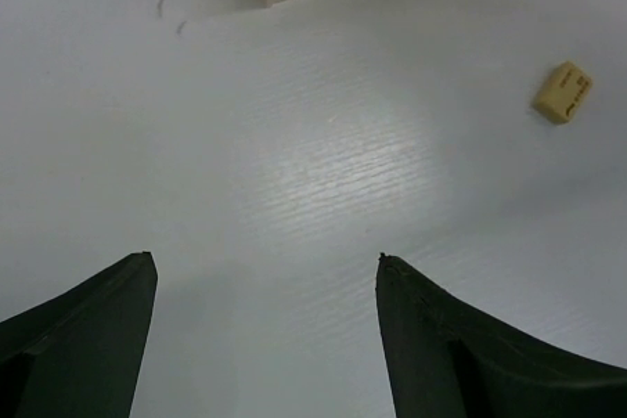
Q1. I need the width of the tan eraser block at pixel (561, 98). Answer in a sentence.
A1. I'd estimate 2.6 cm.

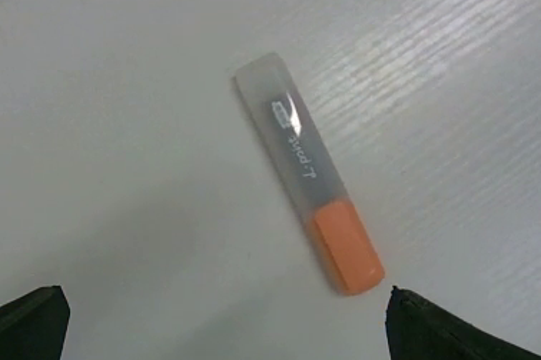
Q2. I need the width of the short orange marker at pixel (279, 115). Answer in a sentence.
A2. I'd estimate 2.4 cm.

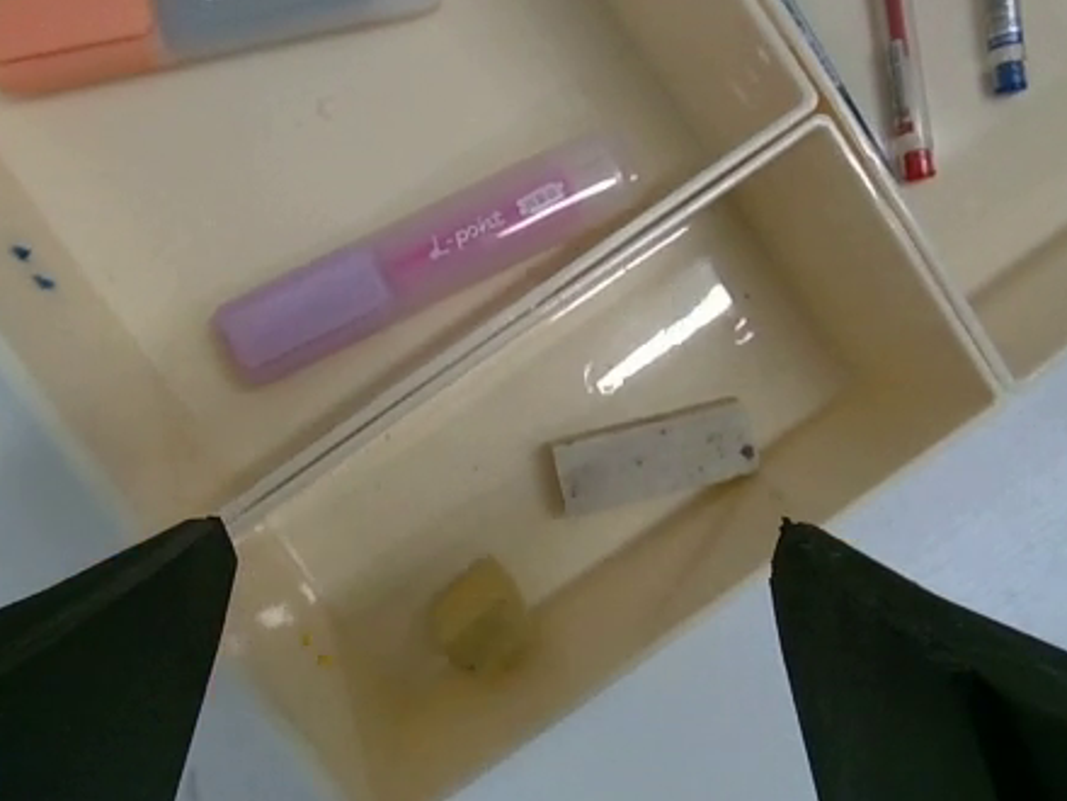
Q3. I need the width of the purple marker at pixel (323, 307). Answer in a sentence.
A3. I'd estimate 2.2 cm.

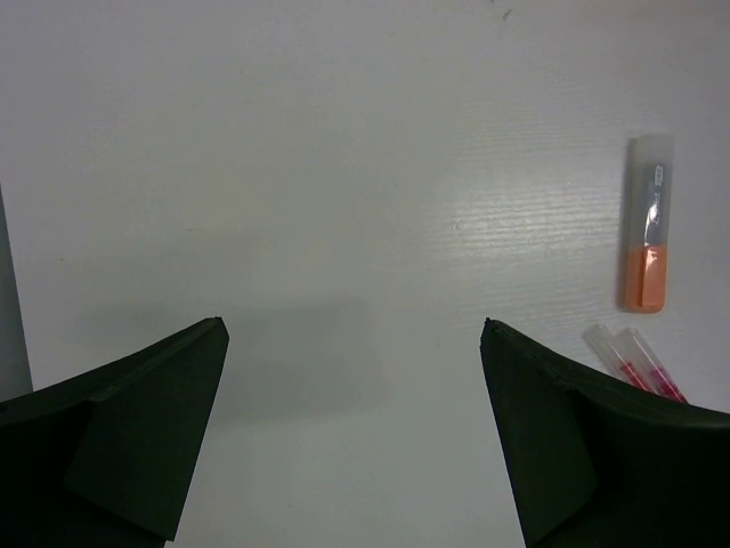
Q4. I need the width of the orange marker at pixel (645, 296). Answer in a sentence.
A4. I'd estimate 2.4 cm.

